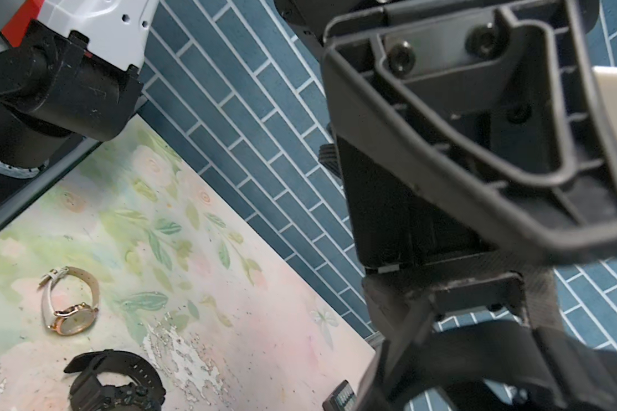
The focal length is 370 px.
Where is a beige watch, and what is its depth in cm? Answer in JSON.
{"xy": [77, 317], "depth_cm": 33.6}
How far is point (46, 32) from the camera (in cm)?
29.1
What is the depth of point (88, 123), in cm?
32.0
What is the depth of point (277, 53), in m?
0.63
